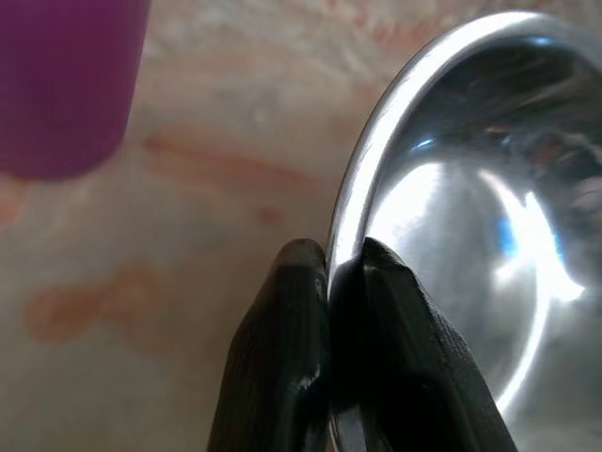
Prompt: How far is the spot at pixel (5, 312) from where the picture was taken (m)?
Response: 0.113

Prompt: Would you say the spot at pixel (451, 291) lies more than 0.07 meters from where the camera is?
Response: yep

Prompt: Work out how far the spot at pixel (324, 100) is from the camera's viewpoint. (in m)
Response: 0.218

